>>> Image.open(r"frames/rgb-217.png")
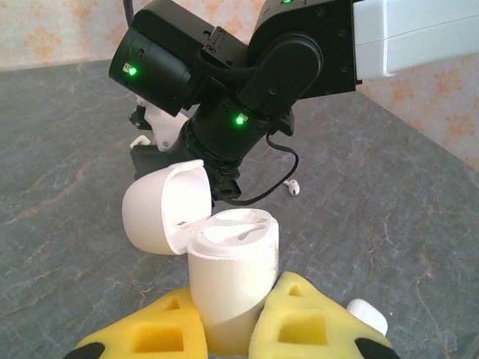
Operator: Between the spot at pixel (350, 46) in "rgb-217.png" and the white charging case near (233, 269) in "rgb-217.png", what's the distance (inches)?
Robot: about 6.8 inches
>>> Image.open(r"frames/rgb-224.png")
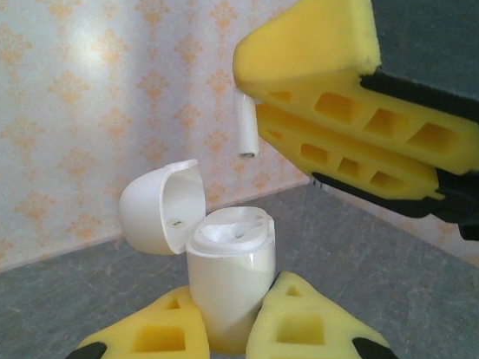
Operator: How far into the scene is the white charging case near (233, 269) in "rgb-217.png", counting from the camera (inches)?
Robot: about 2.8 inches
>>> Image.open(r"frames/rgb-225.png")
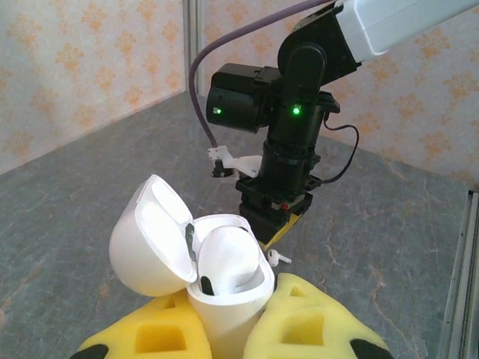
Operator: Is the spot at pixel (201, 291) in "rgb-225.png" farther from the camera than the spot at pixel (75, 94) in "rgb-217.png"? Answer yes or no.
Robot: no
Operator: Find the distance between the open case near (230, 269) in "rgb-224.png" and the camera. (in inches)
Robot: about 2.8 inches
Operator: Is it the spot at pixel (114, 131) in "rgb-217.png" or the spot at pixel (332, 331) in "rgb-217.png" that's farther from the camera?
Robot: the spot at pixel (114, 131) in "rgb-217.png"
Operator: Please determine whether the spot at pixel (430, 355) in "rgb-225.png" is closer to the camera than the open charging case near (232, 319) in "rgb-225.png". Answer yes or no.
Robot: no
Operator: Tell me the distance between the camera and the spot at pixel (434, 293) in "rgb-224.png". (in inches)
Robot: about 23.1 inches
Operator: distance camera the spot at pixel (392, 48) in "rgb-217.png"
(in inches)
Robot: about 7.9 inches
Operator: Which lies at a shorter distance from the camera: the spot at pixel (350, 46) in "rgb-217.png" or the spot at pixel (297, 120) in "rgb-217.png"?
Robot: the spot at pixel (350, 46) in "rgb-217.png"
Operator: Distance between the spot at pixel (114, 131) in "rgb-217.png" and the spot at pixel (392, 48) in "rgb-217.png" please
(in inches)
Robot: about 16.1 inches
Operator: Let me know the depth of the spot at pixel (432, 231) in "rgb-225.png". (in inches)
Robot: about 21.5 inches
